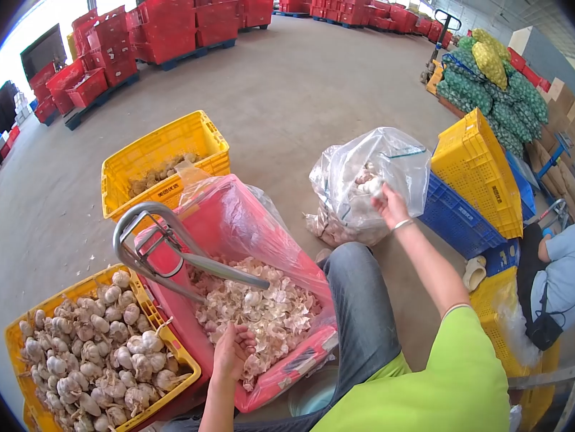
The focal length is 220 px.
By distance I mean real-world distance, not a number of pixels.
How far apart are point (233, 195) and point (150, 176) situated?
26.72 inches

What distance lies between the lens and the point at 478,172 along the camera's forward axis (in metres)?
0.664

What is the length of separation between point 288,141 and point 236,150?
1.112 feet

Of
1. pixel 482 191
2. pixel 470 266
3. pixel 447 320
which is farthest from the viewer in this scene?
pixel 470 266

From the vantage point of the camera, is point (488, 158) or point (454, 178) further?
point (454, 178)

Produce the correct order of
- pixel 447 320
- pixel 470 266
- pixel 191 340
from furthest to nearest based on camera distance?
pixel 470 266, pixel 191 340, pixel 447 320

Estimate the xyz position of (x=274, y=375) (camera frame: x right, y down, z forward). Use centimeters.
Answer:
(-3.5, 40.0, 45.1)

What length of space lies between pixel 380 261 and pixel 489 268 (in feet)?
2.519

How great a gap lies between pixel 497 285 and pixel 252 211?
1233 millimetres

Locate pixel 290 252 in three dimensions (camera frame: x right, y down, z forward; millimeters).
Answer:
(9, 101, 617)

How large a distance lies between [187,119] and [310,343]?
109.6 centimetres

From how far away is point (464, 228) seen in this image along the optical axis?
2.860 feet

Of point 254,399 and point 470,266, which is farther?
point 470,266

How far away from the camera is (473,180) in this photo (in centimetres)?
70.8

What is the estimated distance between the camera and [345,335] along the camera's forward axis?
41.3 centimetres

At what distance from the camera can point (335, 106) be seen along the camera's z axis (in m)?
1.555

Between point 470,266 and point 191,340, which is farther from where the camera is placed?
point 470,266

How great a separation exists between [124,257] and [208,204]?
1.454 feet

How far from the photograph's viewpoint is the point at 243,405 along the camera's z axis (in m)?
0.391

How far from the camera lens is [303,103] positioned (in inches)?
60.92

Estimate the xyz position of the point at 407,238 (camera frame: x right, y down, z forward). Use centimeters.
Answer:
(25.1, 4.6, 41.5)

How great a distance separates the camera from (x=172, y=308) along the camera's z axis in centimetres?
52.8

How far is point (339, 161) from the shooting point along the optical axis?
561 millimetres
